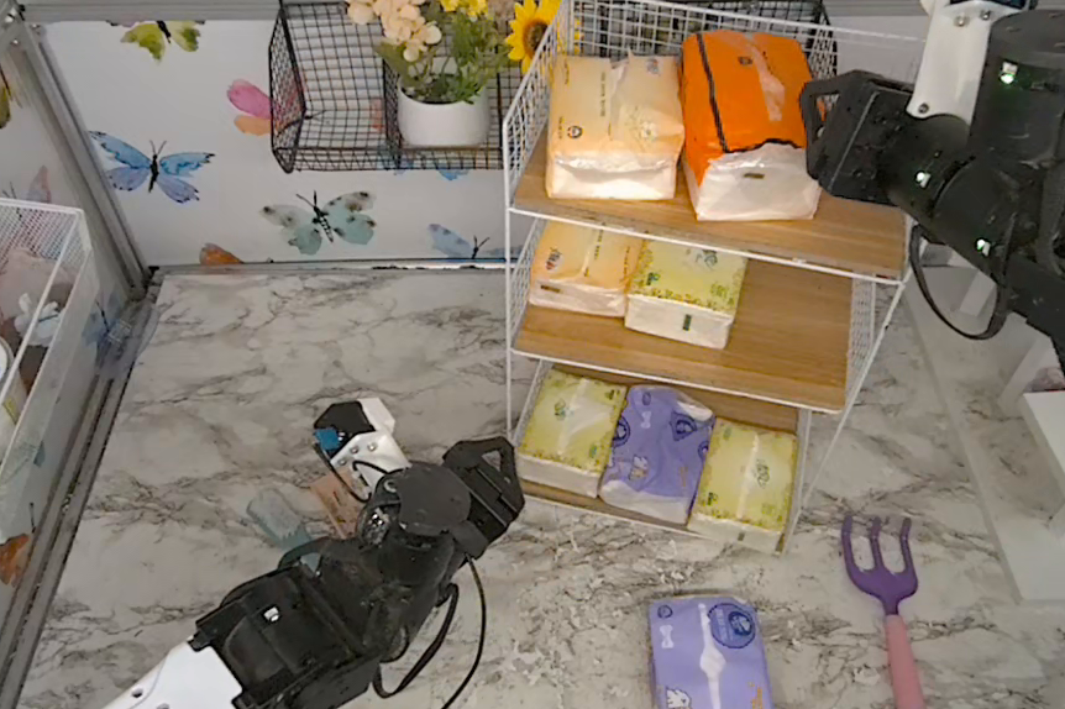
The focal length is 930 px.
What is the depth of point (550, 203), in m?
0.703
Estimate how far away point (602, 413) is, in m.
1.016
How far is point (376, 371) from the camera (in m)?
1.134
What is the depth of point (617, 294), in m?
0.820
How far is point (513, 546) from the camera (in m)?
0.984
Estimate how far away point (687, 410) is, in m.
1.036
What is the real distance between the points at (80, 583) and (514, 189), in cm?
63.3
